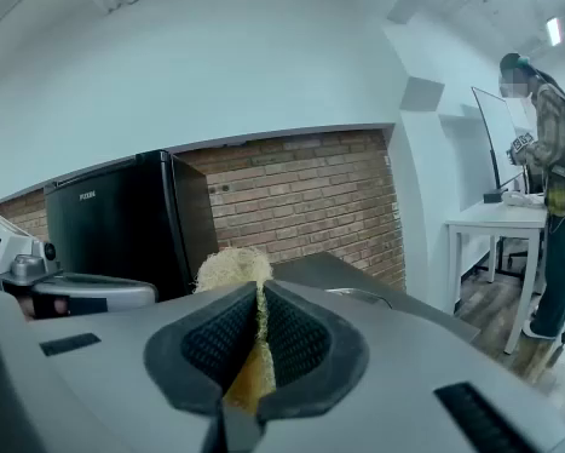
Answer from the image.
farther from camera (the surface at (195, 85) vs the surface at (132, 320)) ... surface at (195, 85)
measured depth of the surface at (116, 182) (centimetres) ... 30
camera-nearest of the surface at (327, 102) and the surface at (381, 128) ... surface at (327, 102)
3D distance between the surface at (116, 182) and the surface at (132, 320) (centimetres) ... 41
estimated 3D distance, the surface at (195, 85) to the surface at (381, 128) (centimetres) ... 120
depth reading for the surface at (390, 161) (centimetres) ... 110
